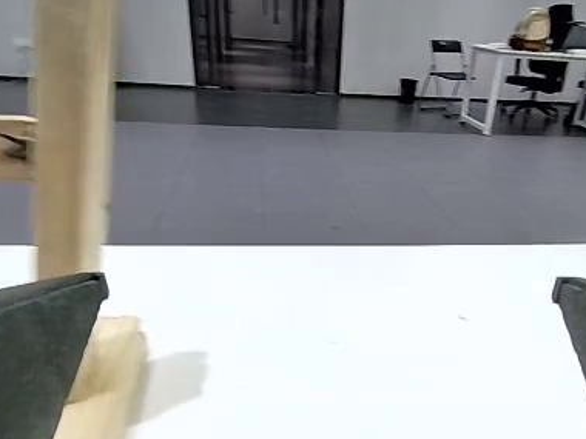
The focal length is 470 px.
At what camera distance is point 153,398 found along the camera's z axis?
10.31 inches

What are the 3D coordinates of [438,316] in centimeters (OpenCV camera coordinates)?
(11.0, 7.3, 33.9)

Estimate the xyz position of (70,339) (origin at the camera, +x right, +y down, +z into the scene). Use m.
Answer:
(-0.040, 0.022, 0.088)

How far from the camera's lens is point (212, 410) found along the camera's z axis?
0.25 metres

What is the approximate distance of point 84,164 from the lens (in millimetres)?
202

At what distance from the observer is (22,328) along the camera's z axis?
75 millimetres

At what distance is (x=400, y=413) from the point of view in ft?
0.82

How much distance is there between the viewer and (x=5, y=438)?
2.76 inches

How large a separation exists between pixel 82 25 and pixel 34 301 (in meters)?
0.14

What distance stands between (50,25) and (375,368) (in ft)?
0.78

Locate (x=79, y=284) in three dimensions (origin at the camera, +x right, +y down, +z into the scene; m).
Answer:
(-0.040, 0.012, 0.091)

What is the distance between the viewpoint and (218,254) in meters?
0.42

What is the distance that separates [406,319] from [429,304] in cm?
3.2

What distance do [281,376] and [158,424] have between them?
0.07 metres

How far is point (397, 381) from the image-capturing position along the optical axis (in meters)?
0.28

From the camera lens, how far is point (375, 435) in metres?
0.24
